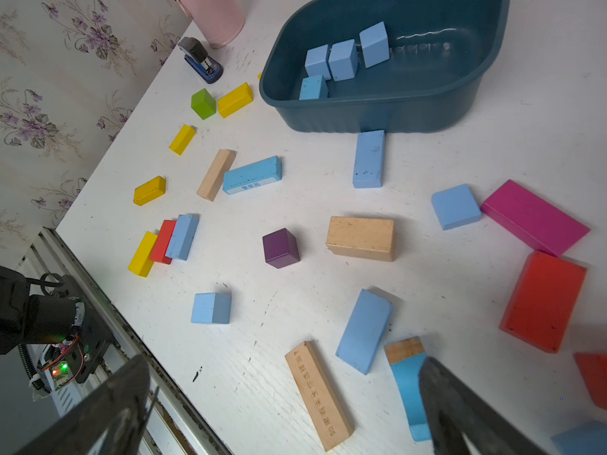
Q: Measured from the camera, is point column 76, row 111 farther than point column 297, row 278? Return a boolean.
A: True
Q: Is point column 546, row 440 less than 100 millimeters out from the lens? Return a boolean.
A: False
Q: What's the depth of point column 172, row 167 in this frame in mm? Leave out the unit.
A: 440
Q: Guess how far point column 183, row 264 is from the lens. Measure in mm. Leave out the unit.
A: 351
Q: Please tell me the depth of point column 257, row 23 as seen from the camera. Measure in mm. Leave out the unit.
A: 502
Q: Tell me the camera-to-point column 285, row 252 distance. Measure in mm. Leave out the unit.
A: 264
